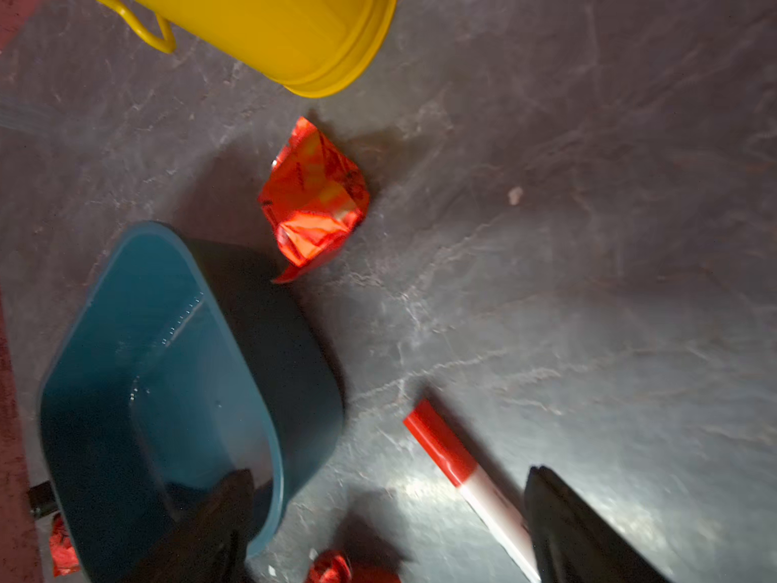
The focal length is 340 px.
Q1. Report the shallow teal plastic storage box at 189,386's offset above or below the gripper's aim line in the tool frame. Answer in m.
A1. For the arm to point straight at the shallow teal plastic storage box at 189,386, its up/down shift in gripper coordinates is 0.09 m down.

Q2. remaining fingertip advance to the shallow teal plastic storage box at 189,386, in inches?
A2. 6 in ahead.

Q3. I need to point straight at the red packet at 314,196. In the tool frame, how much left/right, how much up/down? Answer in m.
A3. The sideways and vertical offset from the gripper's axis to the red packet at 314,196 is 0.03 m to the left and 0.06 m up.

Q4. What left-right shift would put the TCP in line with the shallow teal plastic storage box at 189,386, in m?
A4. 0.16 m to the left to line up with the shallow teal plastic storage box at 189,386.

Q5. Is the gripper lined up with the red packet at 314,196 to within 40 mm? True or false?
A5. false

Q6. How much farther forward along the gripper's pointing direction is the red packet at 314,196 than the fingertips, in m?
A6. 0.09 m along the approach axis.

